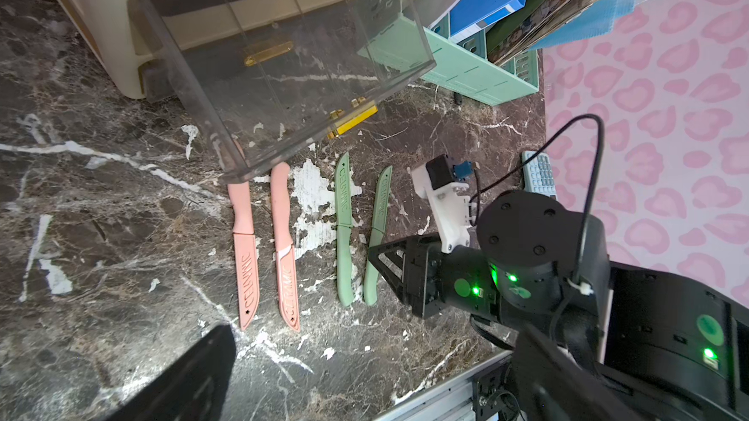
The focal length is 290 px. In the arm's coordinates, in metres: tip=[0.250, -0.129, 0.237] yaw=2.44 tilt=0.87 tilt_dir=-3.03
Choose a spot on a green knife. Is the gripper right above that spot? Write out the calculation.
Green knife: at (341, 173)
Where the gripper would land: (223, 259)
Offset right in the picture ≈ 0.124 m
Offset up in the picture ≈ 0.086 m
Picture right, in the arm's axes = (cos(yaw), sin(yaw)) = (cos(2.44), sin(2.44)) = (-0.764, 0.645)
Picture up, in the arm's axes = (-sin(yaw), cos(yaw)) = (-0.645, -0.764)
Move = offset right · picture right + offset up · picture up = 0.124 · (-0.764, 0.645) + 0.086 · (-0.645, -0.764) = (-0.150, 0.014) m
Target = tip + move = (0.250, -0.129) + (-0.150, 0.014) = (0.100, -0.115) m
Length of the move = √((-0.150)² + 0.014²) = 0.151 m
Lined up (within 0.02 m)? 0.151 ≥ 0.02, so no
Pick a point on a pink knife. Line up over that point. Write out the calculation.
Pink knife: at (279, 194)
Where the gripper would land: (223, 259)
Offset right in the picture ≈ 0.048 m
Offset up in the picture ≈ 0.059 m
Picture right, in the arm's axes = (cos(yaw), sin(yaw)) = (cos(2.44), sin(2.44)) = (-0.764, 0.645)
Picture up, in the arm's axes = (-sin(yaw), cos(yaw)) = (-0.645, -0.764)
Move = offset right · picture right + offset up · picture up = 0.048 · (-0.764, 0.645) + 0.059 · (-0.645, -0.764) = (-0.075, -0.014) m
Target = tip + move = (0.250, -0.129) + (-0.075, -0.014) = (0.175, -0.143) m
Length of the move = √((-0.075)² + (-0.014)²) = 0.076 m
Already lined up (within 0.02 m)? 0.076 ≥ 0.02, so no
